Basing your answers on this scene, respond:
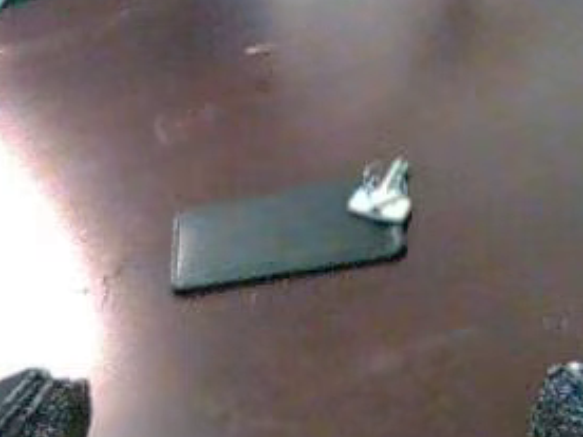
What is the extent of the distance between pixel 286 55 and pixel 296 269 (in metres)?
0.234

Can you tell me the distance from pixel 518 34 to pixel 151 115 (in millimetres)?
222

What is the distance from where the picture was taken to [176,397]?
317 mm

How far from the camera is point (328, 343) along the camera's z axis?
329 mm

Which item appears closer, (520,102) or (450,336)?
(450,336)

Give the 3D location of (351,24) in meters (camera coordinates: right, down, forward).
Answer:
(0.039, -0.127, 0.589)

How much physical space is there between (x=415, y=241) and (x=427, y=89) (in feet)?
0.467

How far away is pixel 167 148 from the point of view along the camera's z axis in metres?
0.489

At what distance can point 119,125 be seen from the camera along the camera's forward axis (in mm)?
525

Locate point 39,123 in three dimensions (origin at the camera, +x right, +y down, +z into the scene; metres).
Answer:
(-0.162, -0.061, 0.550)

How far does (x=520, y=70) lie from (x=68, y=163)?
257 millimetres

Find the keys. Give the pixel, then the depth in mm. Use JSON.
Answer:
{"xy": [383, 191], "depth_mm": 404}

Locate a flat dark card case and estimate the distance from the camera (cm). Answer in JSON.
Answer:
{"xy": [284, 235], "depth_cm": 39.0}

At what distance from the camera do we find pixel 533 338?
0.313 meters

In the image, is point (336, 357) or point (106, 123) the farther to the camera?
point (106, 123)

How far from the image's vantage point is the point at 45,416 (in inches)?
3.87

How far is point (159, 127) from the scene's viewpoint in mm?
512

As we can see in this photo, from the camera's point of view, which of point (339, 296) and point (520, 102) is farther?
point (520, 102)

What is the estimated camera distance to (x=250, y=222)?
40.5cm
